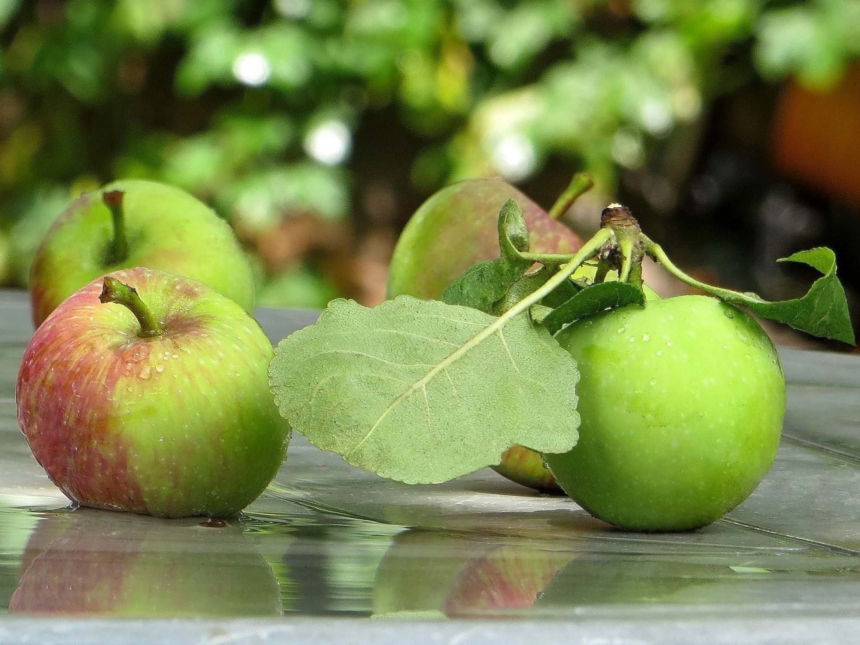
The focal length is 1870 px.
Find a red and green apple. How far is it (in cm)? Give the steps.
Position in the image: (153, 399)
Edges: (32, 340), (282, 461)
Size in the image = √((282 − 32)² + (461 − 340)²) = 278 px
Actual size ≈ 6.1 cm
Depth = focal length × actual size / size in the image = 1870 × 6.1 / 278 = 41.0 cm
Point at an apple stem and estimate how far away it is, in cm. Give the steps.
Position in the image: (118, 223)
Edges: (113, 190), (122, 260)
Size in the image = √((122 − 113)² + (260 − 190)²) = 71 px
Actual size ≈ 2.1 cm
Depth = focal length × actual size / size in the image = 1870 × 2.1 / 71 = 55.3 cm
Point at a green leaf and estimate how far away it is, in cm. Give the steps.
Position in the image: (424, 386)
Edges: (269, 373), (576, 399)
Size in the image = √((576 − 269)² + (399 − 373)²) = 308 px
Actual size ≈ 6.3 cm
Depth = focal length × actual size / size in the image = 1870 × 6.3 / 308 = 38.2 cm
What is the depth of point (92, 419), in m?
0.41
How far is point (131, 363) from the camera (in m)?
0.41
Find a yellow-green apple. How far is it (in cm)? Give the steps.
Position in the image: (465, 246)
Edges: (460, 184), (522, 483)
Size in the image = √((522 − 460)² + (483 − 184)²) = 305 px
Actual size ≈ 9.0 cm
Depth = focal length × actual size / size in the image = 1870 × 9.0 / 305 = 55.2 cm
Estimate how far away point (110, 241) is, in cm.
57.0
